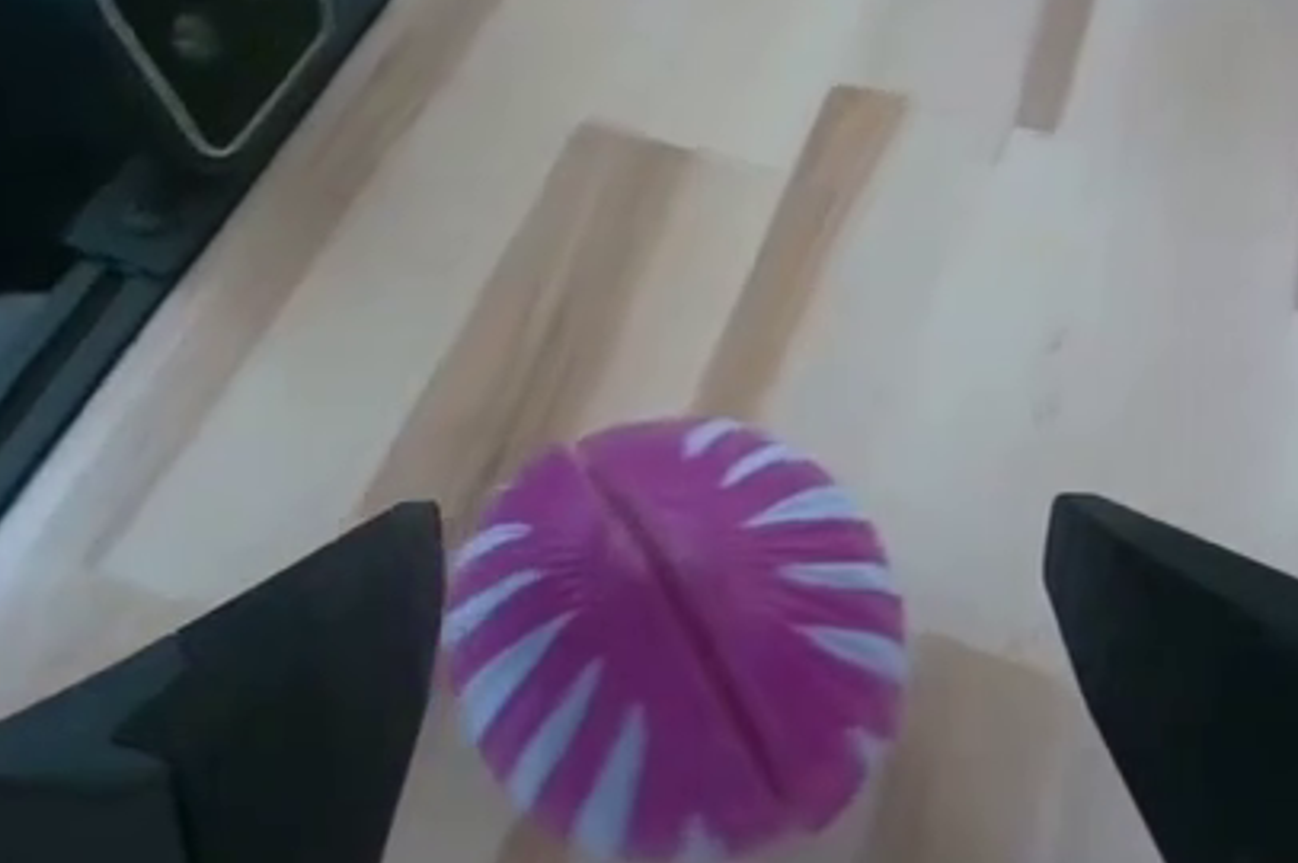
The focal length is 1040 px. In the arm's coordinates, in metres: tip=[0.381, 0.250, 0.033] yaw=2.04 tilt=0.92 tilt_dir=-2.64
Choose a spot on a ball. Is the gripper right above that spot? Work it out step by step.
Ball: at (672, 634)
Where the gripper would land: (749, 546)
Error right in the picture ~ -0.008 m
Error up in the picture ~ -0.009 m
Picture right, in the arm's axes = (cos(yaw), sin(yaw)) = (cos(2.04), sin(2.04)) = (-0.452, 0.892)
Picture up, in the arm's axes = (-sin(yaw), cos(yaw)) = (-0.892, -0.452)
Move = error right * picture right + error up * picture up = -0.008 * (-0.452, 0.892) + (-0.009) * (-0.892, -0.452) = (0.012, -0.003) m
Target = tip + move = (0.381, 0.250) + (0.012, -0.003) = (0.393, 0.247) m
Distance to move = sqrt(0.012**2 + (-0.003)**2) = 0.012 m
Lined up (within 0.02 m)? 0.012 < 0.02, so yes
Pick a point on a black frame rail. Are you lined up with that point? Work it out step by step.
Black frame rail: at (145, 215)
Where the gripper would land: (749, 546)
Error right in the picture ~ -0.107 m
Error up in the picture ~ 0.083 m
Picture right, in the arm's axes = (cos(yaw), sin(yaw)) = (cos(2.04), sin(2.04)) = (-0.452, 0.892)
Picture up, in the arm's axes = (-sin(yaw), cos(yaw)) = (-0.892, -0.452)
Move = error right * picture right + error up * picture up = -0.107 * (-0.452, 0.892) + 0.083 * (-0.892, -0.452) = (-0.026, -0.133) m
Target = tip + move = (0.381, 0.250) + (-0.026, -0.133) = (0.355, 0.117) m
Distance to move = sqrt((-0.026)**2 + (-0.133)**2) = 0.136 m
Lined up (within 0.02 m)? 0.136 >= 0.02, so no
